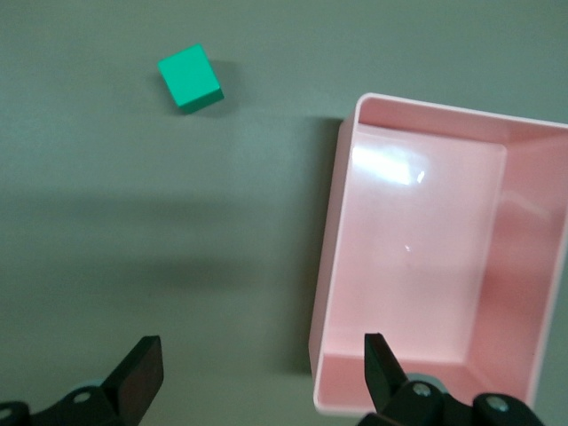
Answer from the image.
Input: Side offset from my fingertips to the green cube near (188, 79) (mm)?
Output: About 87 mm to the left.
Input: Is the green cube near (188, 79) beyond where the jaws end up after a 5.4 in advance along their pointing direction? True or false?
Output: True.
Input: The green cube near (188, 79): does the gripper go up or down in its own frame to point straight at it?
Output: Move the gripper up.
